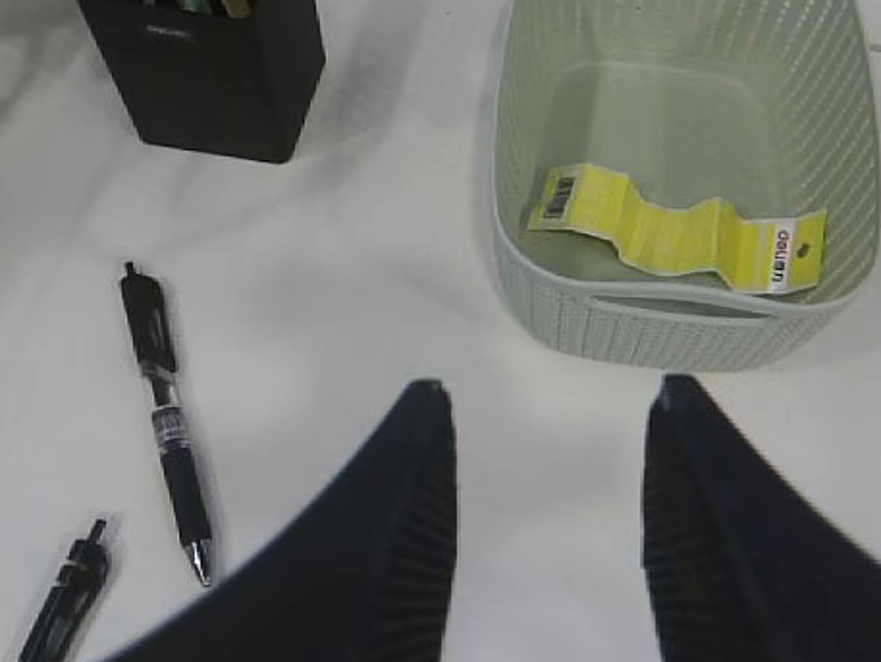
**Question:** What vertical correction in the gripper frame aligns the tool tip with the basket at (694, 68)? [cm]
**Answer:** 7.1 cm down

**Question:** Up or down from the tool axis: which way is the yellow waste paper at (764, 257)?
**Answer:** down

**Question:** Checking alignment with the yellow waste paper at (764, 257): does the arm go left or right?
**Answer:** right

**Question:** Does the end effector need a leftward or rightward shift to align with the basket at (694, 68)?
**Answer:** right

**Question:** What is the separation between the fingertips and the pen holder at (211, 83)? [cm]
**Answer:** 34.3 cm

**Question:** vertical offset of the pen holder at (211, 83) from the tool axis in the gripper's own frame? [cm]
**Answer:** 5.1 cm down

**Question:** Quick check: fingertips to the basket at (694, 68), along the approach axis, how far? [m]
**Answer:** 0.394 m

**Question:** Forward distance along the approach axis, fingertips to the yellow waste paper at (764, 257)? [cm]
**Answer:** 28.7 cm

